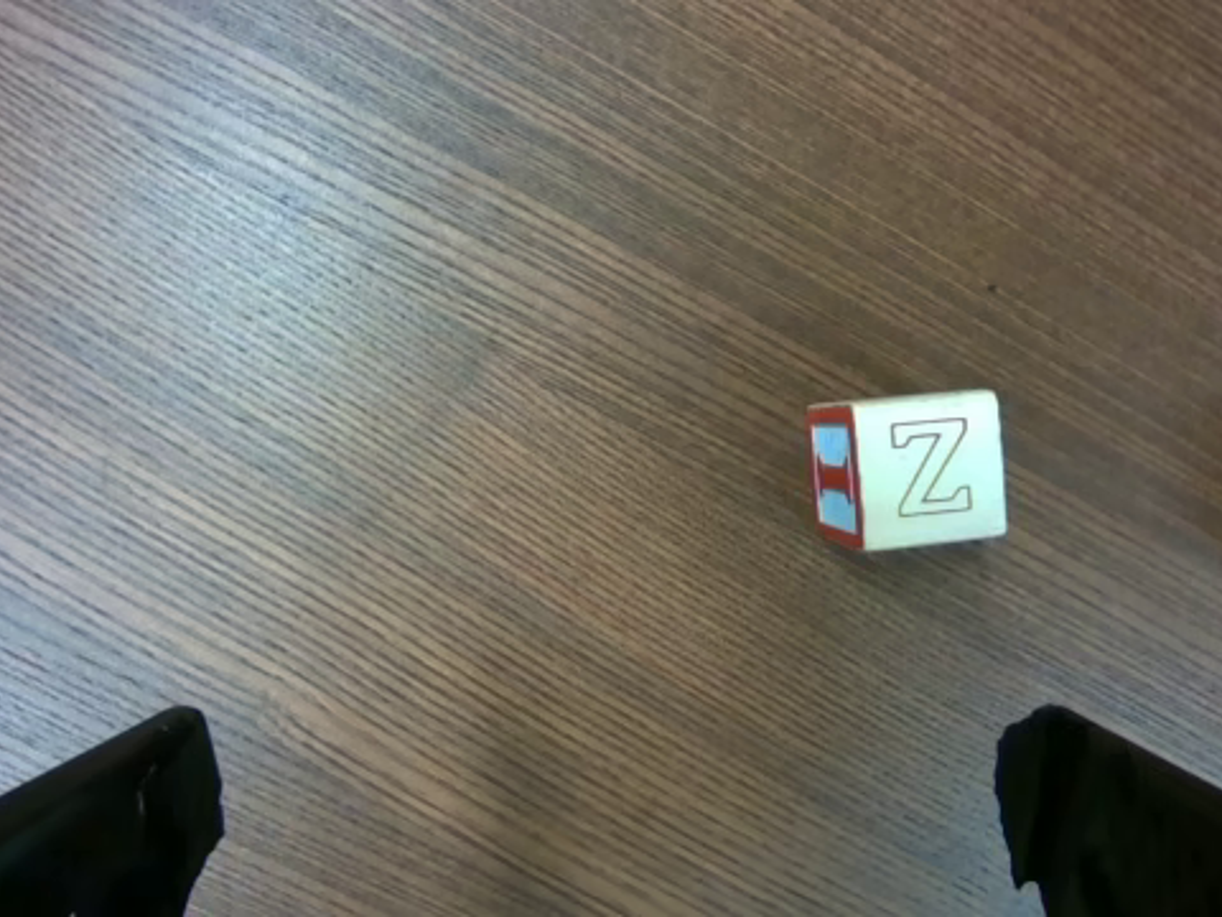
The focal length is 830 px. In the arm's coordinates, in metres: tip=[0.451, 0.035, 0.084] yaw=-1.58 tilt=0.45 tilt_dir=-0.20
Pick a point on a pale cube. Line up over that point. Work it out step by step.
Pale cube: pixel (907, 449)
Spot straight below the gripper: (584, 601)
Error right in the image ~ 0.063 m
Error up in the image ~ 0.036 m
Image right, in the arm's axes = (cos(yaw), sin(yaw)) = (cos(-1.58), sin(-1.58)) = (-0.009, -1.000)
Image up, in the arm's axes = (-sin(yaw), cos(yaw)) = (1.000, -0.009)
Move = error right * image right + error up * image up = 0.063 * (-0.009, -1.000) + 0.036 * (1.000, -0.009) = (0.035, -0.063) m
Target = tip + move = (0.451, 0.035) + (0.035, -0.063) = (0.486, -0.028) m
Distance to move = sqrt(0.035**2 + (-0.063)**2) = 0.072 m
Lined up before moving (within 0.02 m)? 0.072 >= 0.02, so no
